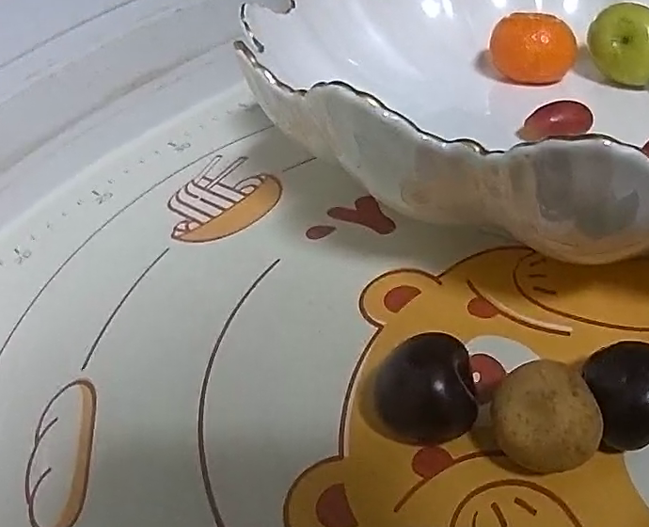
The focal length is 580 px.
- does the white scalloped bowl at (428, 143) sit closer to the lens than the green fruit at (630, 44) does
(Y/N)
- Y
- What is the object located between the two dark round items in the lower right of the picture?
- It is a round, light-brown item with a speckled skin, resembling a small potato.
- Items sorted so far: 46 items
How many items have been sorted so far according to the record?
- According to the record, 46 items have been sorted so far.
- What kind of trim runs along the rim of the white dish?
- A thin, wavy gold-coloured edge.
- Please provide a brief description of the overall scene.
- A white dish with a wavy rim holds several pieces of fruit and rests on a pale mat printed with cartoon designs. In front of the dish, two dark round items and a brownish one lie in a row on the mat.
